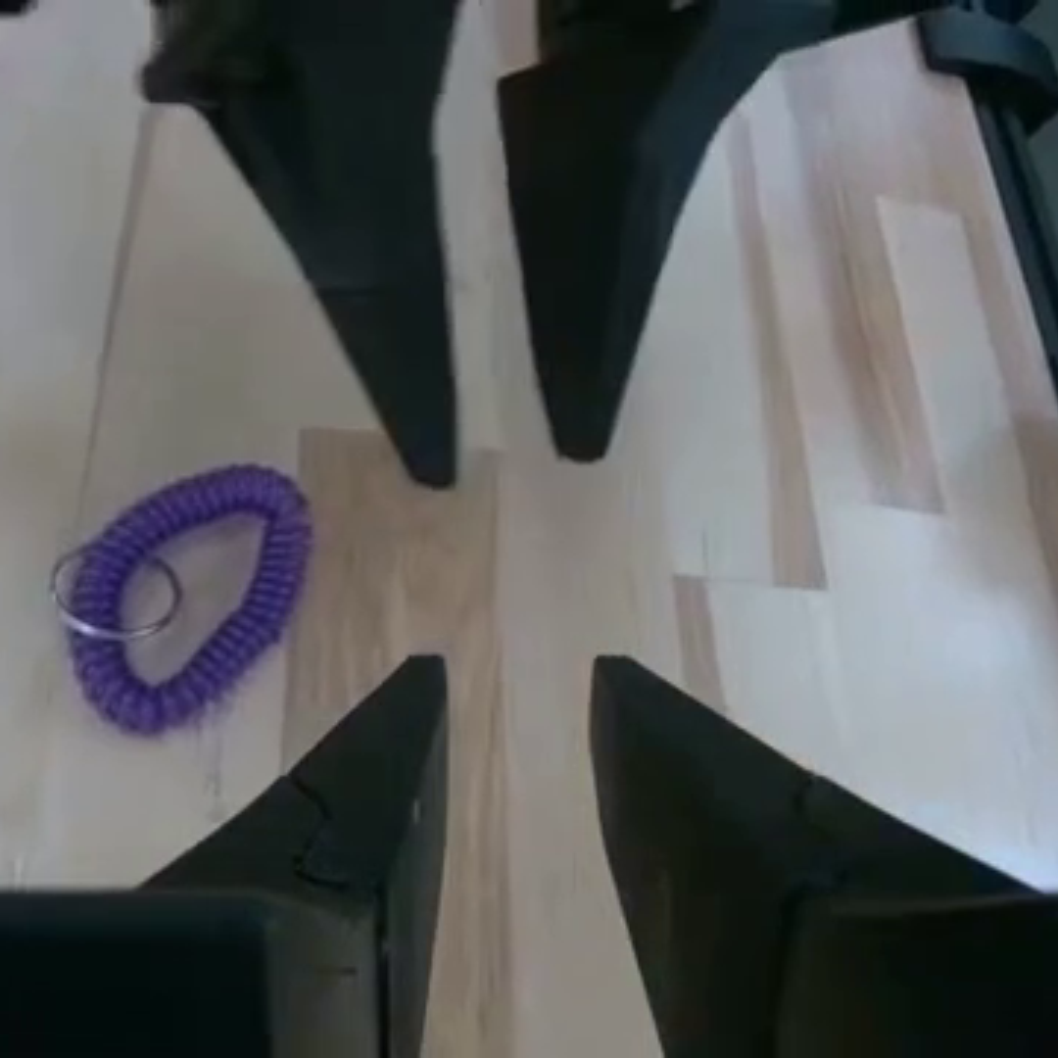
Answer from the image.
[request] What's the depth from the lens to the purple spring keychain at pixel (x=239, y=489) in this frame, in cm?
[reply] 19.6 centimetres.
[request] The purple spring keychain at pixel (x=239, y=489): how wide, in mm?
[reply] 39 millimetres.
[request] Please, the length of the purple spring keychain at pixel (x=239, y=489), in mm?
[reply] 56 millimetres.
